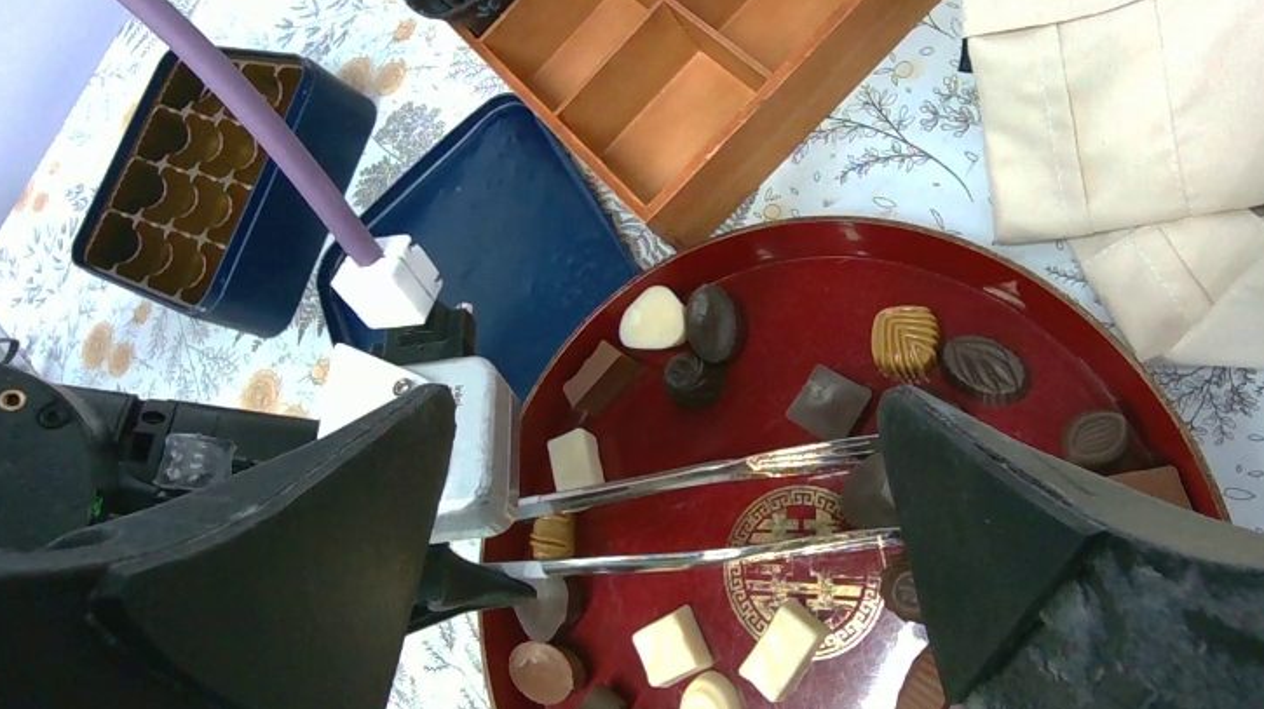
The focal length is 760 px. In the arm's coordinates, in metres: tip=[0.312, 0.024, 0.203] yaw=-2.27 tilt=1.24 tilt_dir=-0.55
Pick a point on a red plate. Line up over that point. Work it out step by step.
Red plate: at (813, 274)
Going straight down, the gripper lands at: (859, 490)
Error right in the picture ≈ -0.013 m
Error up in the picture ≈ 0.100 m
Picture right, in the arm's axes = (cos(yaw), sin(yaw)) = (cos(-2.27), sin(-2.27)) = (-0.644, -0.765)
Picture up, in the arm's axes = (-sin(yaw), cos(yaw)) = (0.765, -0.644)
Move = error right · picture right + error up · picture up = -0.013 · (-0.644, -0.765) + 0.100 · (0.765, -0.644) = (0.085, -0.054) m
Goal = tip + move = (0.312, 0.024) + (0.085, -0.054) = (0.397, -0.030) m
Distance to move = √(0.085² + (-0.054)²) = 0.101 m
Lined up to begin with (within 0.02 m)? 0.101 ≥ 0.02, so no
